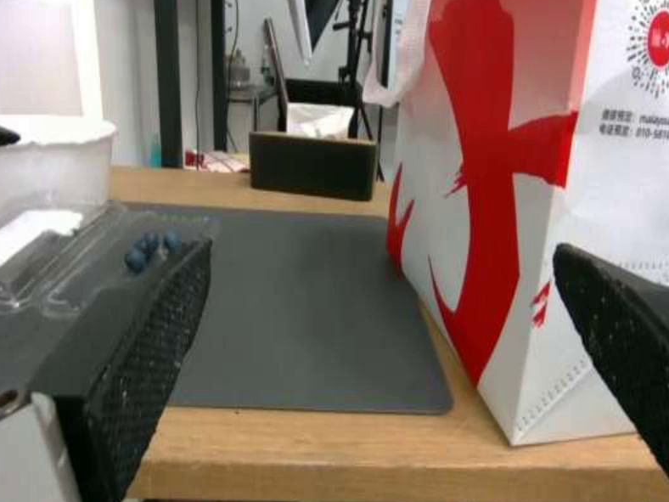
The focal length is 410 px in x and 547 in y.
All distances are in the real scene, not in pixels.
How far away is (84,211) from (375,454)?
473 millimetres

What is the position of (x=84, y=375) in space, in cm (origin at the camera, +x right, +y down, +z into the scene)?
(-4.3, 1.6, 7.2)

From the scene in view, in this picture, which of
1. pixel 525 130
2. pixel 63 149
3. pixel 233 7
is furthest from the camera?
pixel 233 7

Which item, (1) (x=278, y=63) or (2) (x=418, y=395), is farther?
(1) (x=278, y=63)

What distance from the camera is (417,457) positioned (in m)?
0.236

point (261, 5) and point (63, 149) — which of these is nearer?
point (63, 149)

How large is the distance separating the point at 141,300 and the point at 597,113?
21.5 centimetres

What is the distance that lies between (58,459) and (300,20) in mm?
1296

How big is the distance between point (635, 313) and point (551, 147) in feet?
0.470

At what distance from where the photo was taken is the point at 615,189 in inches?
8.33

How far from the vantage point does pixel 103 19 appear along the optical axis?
0.815 m

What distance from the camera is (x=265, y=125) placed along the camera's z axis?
219.8 cm

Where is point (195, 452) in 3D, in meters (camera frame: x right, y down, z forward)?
(-0.079, 0.086, 0.238)

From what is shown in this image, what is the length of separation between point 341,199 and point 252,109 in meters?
1.269

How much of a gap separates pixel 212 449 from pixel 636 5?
28.3 centimetres

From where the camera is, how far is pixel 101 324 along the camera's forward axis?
8.3cm

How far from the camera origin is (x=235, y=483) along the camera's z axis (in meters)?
0.232

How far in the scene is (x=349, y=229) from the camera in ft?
1.965

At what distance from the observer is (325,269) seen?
46.9cm

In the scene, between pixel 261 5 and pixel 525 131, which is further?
pixel 261 5

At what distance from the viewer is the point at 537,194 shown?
219mm

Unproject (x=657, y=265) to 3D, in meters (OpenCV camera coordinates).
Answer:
(0.182, 0.006, 0.225)

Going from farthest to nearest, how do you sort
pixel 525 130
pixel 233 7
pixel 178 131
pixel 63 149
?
1. pixel 233 7
2. pixel 178 131
3. pixel 63 149
4. pixel 525 130
